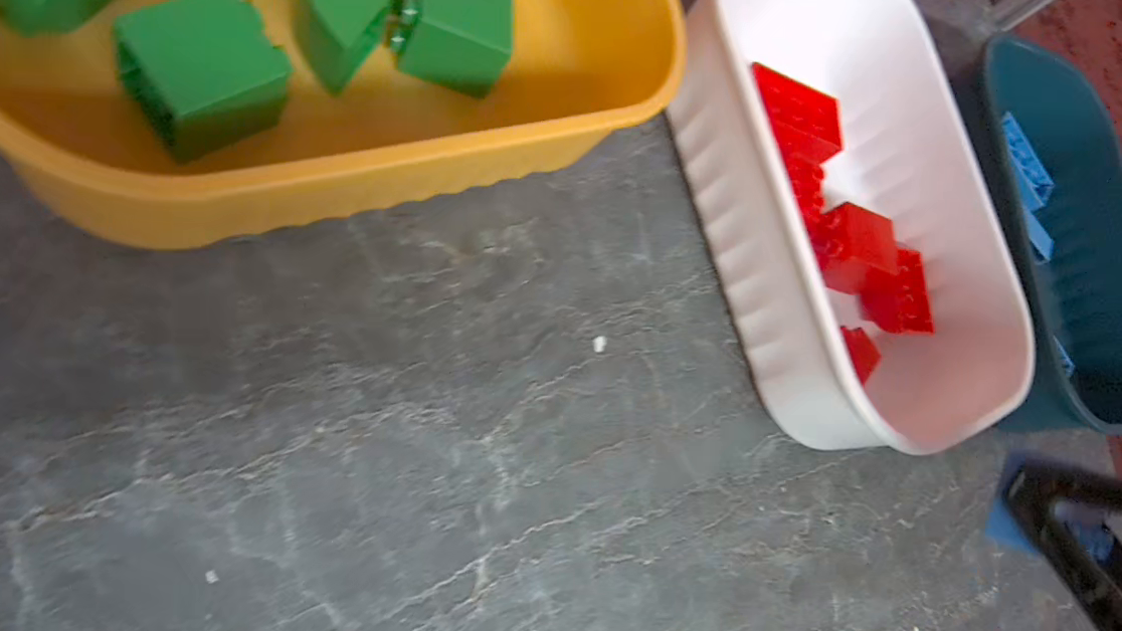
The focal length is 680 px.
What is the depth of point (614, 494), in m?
0.292
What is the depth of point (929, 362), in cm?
39.7
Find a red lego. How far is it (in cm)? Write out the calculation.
Position in the image: (856, 247)
Edge pixels: (844, 204), (867, 289)
Apparent size = √((867 - 844)² + (289 - 204)²) = 88 px
Actual size ≈ 4.7 cm
Distance from the camera = focal length · actual size / apparent size = 680 · 4.7 / 88 = 36.3 cm
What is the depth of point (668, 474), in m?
0.309
